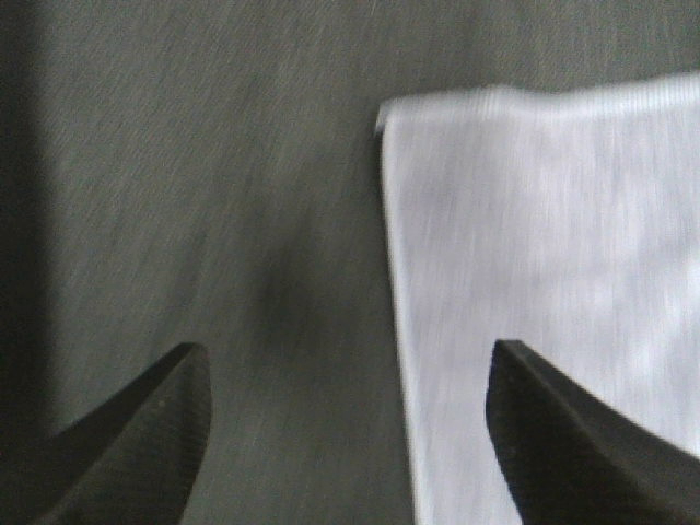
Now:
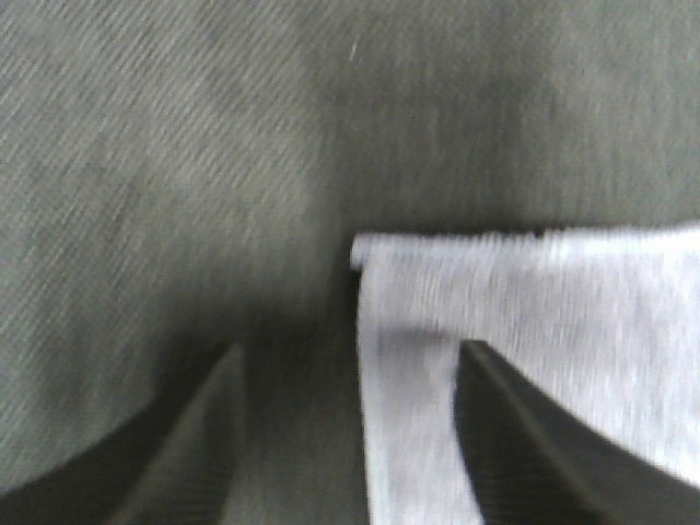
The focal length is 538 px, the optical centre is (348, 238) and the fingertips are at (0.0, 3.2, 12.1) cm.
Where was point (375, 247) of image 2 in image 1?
[393, 112]
